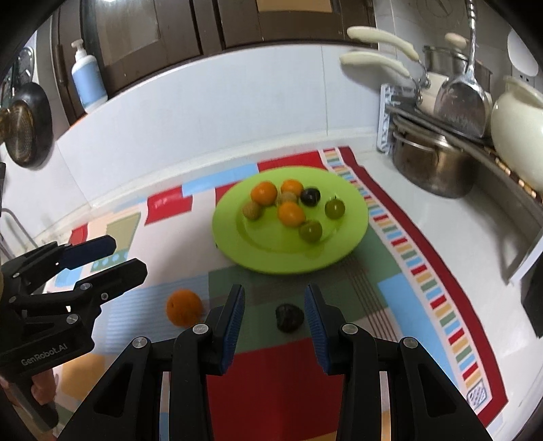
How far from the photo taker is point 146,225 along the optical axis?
34.0cm

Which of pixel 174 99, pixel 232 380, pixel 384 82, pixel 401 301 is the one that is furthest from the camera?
pixel 384 82

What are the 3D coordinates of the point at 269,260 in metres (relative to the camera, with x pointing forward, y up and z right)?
(0.232, -0.030, -0.006)

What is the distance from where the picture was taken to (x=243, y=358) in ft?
0.563

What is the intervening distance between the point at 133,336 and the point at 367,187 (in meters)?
0.414

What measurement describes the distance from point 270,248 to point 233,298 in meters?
0.157

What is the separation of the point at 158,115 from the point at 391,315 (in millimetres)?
459

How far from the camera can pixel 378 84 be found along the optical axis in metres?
0.319

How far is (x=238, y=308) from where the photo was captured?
10.1 cm

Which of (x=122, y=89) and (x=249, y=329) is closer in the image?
(x=249, y=329)

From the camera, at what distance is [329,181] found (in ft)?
1.057

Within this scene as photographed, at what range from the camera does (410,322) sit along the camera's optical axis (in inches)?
6.59

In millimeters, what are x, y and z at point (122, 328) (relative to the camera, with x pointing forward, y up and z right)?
(198, -124, -199)

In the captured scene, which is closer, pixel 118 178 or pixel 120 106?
pixel 120 106

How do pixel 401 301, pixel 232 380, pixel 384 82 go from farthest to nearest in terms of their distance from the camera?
pixel 384 82 > pixel 401 301 > pixel 232 380

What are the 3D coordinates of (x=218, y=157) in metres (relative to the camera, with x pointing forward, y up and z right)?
(0.379, 0.149, -0.110)

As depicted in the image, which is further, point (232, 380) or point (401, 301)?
point (401, 301)

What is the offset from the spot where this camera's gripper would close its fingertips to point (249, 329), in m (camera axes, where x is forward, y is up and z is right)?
(0.064, -0.060, -0.027)

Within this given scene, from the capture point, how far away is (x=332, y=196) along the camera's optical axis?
30.4cm

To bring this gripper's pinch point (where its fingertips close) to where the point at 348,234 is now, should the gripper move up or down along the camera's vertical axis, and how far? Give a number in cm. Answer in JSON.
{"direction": "up", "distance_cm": 3.5}

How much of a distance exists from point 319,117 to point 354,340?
1.334 ft

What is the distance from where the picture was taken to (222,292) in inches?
8.93

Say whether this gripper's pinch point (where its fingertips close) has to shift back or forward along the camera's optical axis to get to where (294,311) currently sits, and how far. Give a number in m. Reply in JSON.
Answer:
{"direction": "forward", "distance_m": 0.051}

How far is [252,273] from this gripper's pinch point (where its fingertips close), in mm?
116

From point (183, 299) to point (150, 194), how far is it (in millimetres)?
294

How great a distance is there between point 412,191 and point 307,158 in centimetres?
20.9

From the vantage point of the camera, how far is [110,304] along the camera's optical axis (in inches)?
8.83
